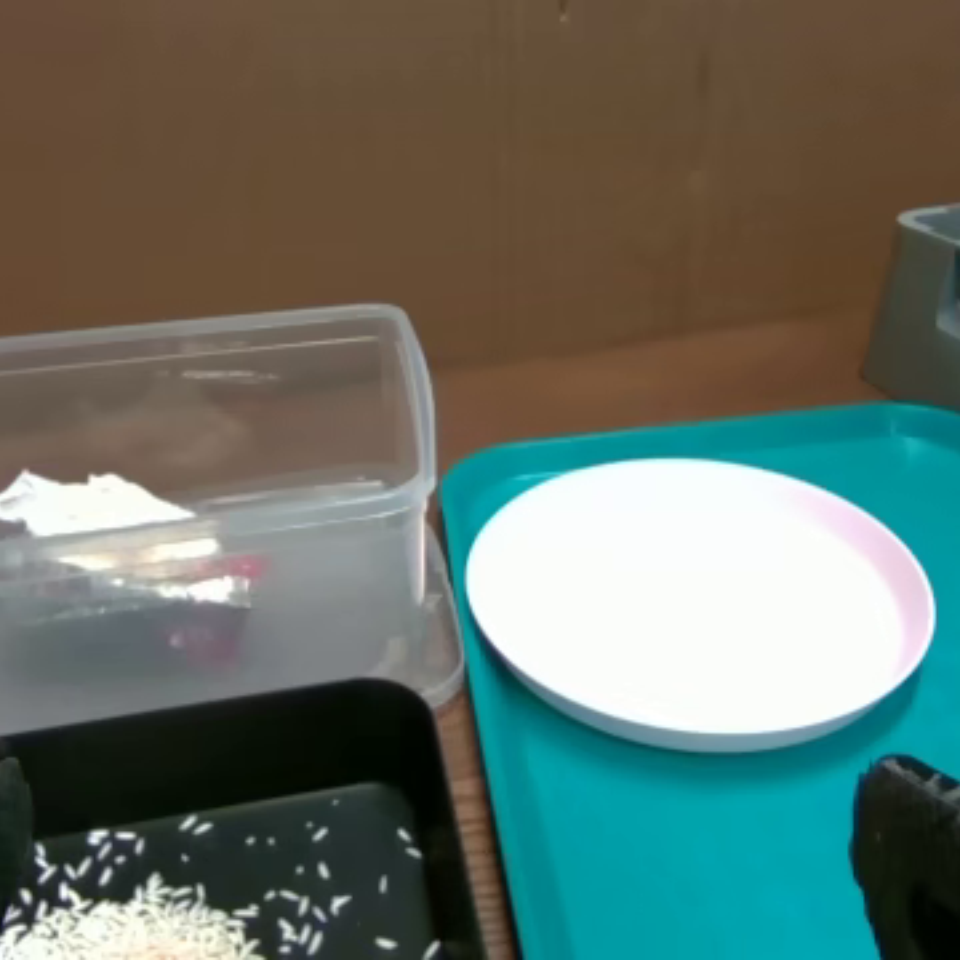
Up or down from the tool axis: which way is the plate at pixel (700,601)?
down
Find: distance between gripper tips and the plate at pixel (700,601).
29.8 cm
